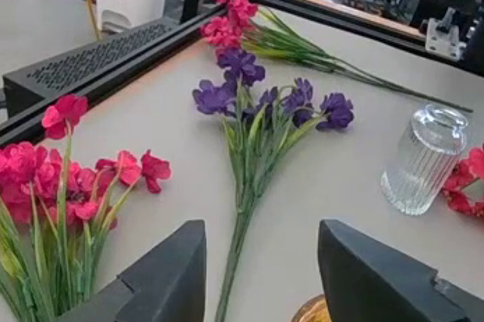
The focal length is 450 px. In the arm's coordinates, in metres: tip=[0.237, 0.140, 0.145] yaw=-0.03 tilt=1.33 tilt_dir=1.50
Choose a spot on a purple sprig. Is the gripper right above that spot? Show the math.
Purple sprig: pixel (264, 112)
Going straight down, the gripper lands: below the picture
Error right in the picture ≈ 0.045 m
Error up in the picture ≈ 0.297 m
Picture right, in the arm's axes = (cos(yaw), sin(yaw)) = (cos(-0.03), sin(-0.03)) = (1.000, -0.030)
Picture up, in the arm's axes = (-sin(yaw), cos(yaw)) = (0.030, 1.000)
Move = error right * picture right + error up * picture up = 0.045 * (1.000, -0.030) + 0.297 * (0.030, 1.000) = (0.054, 0.296) m
Goal = tip + move = (0.237, 0.140) + (0.054, 0.296) = (0.291, 0.436) m
Length of the move = sqrt(0.054^2 + 0.296^2) = 0.301 m
Lined up (within 0.02 m)? 0.301 >= 0.02, so no
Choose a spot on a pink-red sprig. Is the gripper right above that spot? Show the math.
Pink-red sprig: pixel (39, 187)
Going straight down, the gripper lands: below the picture
Error right in the picture ≈ -0.106 m
Error up in the picture ≈ 0.141 m
Picture right, in the arm's axes = (cos(yaw), sin(yaw)) = (cos(-0.03), sin(-0.03)) = (1.000, -0.030)
Picture up, in the arm's axes = (-sin(yaw), cos(yaw)) = (0.030, 1.000)
Move = error right * picture right + error up * picture up = -0.106 * (1.000, -0.030) + 0.141 * (0.030, 1.000) = (-0.102, 0.144) m
Goal = tip + move = (0.237, 0.140) + (-0.102, 0.144) = (0.135, 0.284) m
Length of the move = sqrt((-0.102)^2 + 0.144^2) = 0.176 m
Lined up (within 0.02 m)? 0.176 >= 0.02, so no
